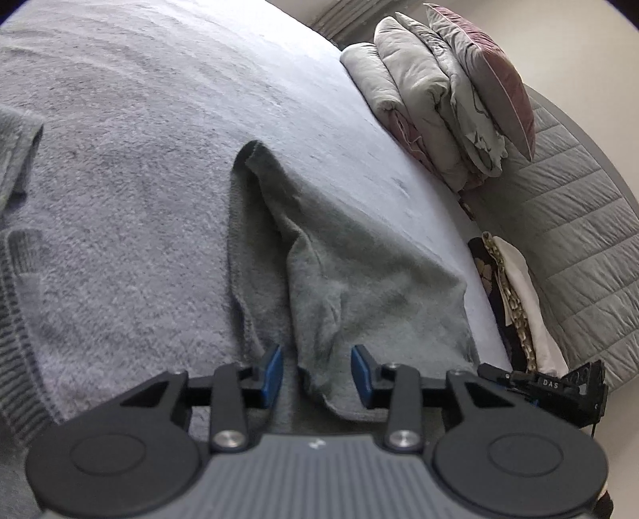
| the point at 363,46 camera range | 34 inches. |
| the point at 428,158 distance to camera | 33 inches. |
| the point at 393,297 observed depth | 10 inches. |
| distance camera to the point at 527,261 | 31 inches. |
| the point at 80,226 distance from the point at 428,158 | 37 inches. |
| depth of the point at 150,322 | 5 inches. |
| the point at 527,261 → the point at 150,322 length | 40 inches. |
